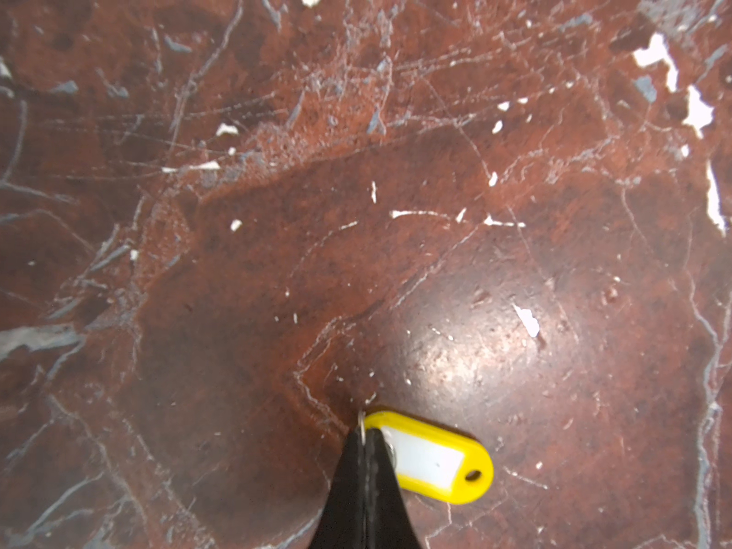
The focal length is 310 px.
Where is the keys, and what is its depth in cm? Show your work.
Position in the image: (429, 458)
Opposite edges: (412, 491), (434, 425)
Size in pixels = √((434 − 412)² + (491 − 425)²) = 70 px
Real size ≈ 2.2 cm
Depth = focal length × real size / size in pixels = 310 × 2.2 / 70 = 9.7 cm
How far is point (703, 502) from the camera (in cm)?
11.5
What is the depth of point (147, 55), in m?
0.087
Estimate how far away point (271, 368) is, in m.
0.098
